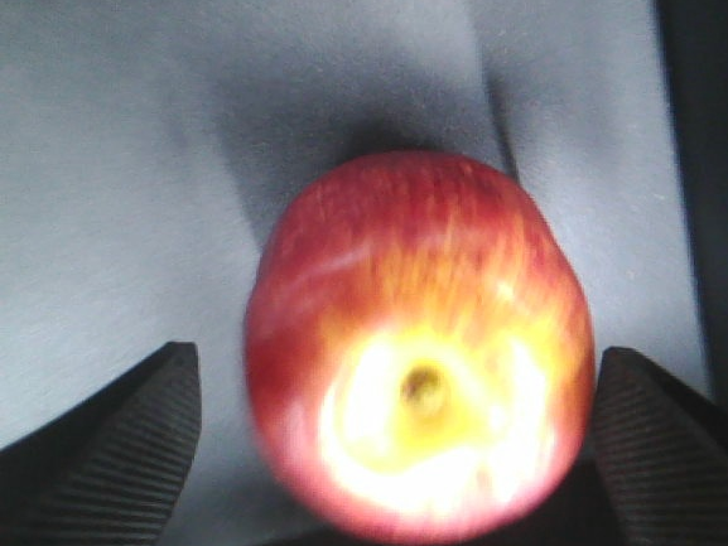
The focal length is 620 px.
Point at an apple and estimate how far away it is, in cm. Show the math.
Location: (419, 346)
Endpoints: (245, 348), (592, 348)
Span in pixels = 592 - 245 = 347 px
Real span ≈ 6.6 cm
Distance = focal length · real span / span in pixels = 620 · 6.6 / 347 = 11.8 cm
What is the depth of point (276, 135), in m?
0.160
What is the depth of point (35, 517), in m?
0.067
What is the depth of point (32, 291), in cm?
17.1
